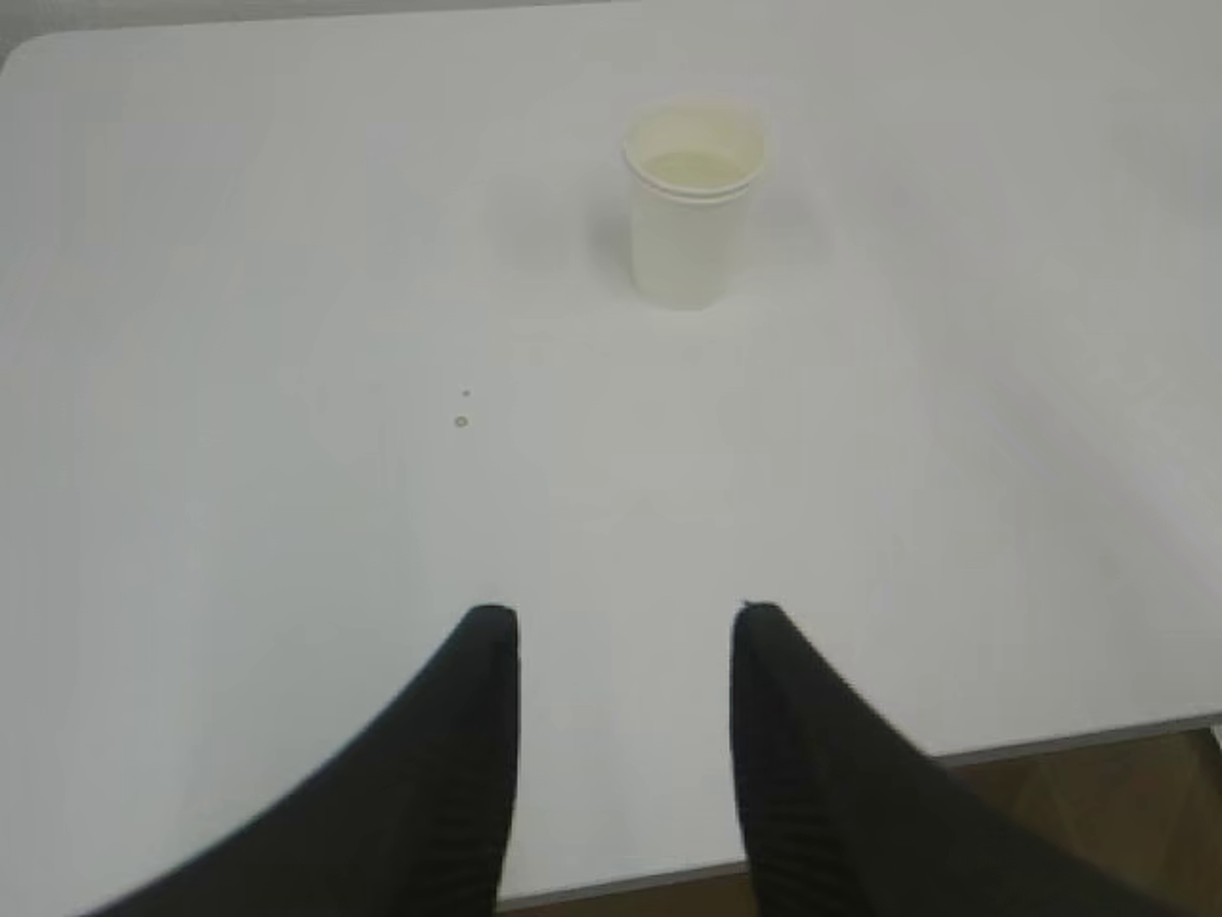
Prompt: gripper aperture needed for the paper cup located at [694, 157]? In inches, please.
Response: 2.1 in

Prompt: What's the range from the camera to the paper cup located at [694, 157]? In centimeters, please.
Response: 49.2 cm

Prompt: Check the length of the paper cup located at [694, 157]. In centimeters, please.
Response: 10.2 cm

